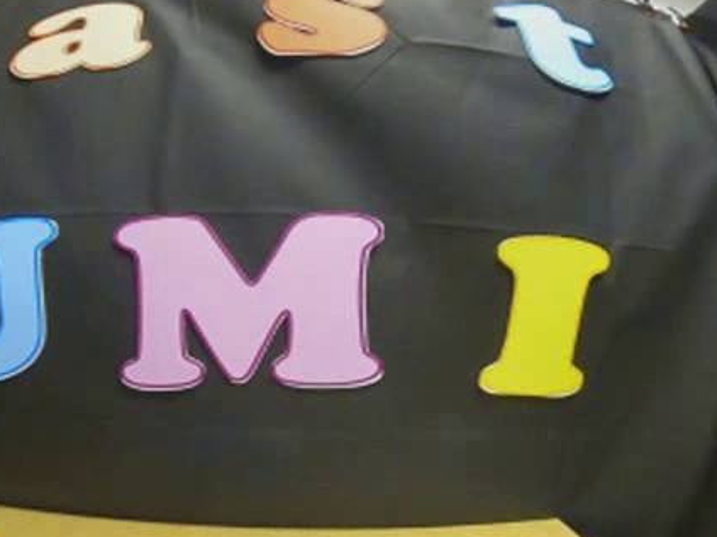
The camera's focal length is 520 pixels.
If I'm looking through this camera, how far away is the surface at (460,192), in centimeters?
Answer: Approximately 68.7 cm
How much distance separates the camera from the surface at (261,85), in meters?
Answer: Approximately 0.649 m
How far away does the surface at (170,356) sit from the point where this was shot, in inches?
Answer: Approximately 26.1 in
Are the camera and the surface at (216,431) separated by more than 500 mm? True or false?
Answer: True
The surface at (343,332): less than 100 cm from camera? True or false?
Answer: True
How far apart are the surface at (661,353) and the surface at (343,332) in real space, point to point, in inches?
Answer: Approximately 21.1 in
